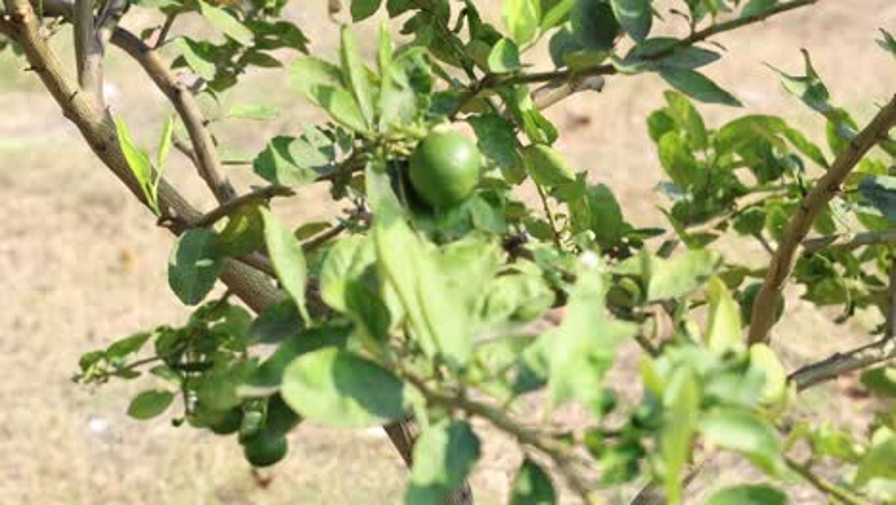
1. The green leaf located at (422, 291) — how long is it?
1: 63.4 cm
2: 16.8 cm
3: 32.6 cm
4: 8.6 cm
4: 8.6 cm
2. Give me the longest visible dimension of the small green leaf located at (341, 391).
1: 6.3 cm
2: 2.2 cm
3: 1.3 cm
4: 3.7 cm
1: 6.3 cm
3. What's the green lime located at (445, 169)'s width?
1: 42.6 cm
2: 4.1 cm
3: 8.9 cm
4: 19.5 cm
2: 4.1 cm
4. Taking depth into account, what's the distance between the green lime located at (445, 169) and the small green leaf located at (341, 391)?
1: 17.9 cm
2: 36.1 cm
1: 17.9 cm
